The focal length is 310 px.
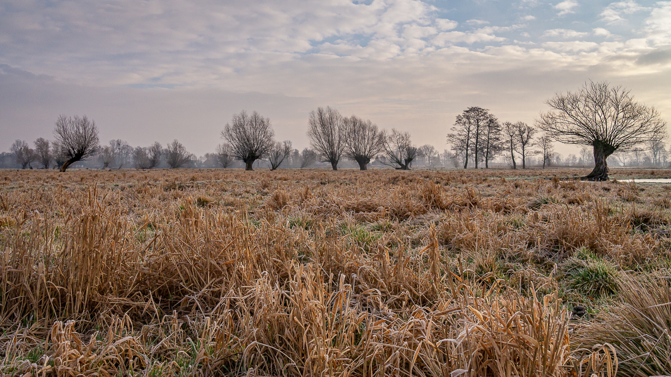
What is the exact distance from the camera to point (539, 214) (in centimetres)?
455

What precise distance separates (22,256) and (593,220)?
555 centimetres

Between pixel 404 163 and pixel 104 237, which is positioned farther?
pixel 404 163

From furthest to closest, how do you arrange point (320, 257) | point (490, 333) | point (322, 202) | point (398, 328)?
point (322, 202)
point (320, 257)
point (398, 328)
point (490, 333)

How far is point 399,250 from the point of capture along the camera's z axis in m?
2.27

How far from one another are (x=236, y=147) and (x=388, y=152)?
2619cm

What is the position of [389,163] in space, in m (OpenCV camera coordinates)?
(10.51, -4.97, 60.94)

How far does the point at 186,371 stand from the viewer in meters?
1.48

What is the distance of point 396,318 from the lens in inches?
70.0

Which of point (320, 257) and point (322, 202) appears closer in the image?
point (320, 257)

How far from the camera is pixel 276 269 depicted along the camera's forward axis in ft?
8.00

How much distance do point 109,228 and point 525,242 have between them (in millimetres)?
3876

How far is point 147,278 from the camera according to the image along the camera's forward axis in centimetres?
229

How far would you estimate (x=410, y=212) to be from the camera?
5.14 meters

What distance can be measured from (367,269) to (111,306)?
68.1 inches

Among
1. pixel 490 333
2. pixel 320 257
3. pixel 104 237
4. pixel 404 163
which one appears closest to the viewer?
pixel 490 333

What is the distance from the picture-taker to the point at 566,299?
2369 millimetres

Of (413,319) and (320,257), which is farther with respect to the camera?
(320,257)

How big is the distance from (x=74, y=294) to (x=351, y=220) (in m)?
2.76

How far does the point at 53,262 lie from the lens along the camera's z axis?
2.28 meters

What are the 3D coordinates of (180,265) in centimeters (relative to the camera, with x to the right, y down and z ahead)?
(-119, 59, 238)

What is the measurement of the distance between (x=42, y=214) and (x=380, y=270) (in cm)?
532

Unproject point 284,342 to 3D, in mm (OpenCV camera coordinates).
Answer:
(-263, 804, 1621)
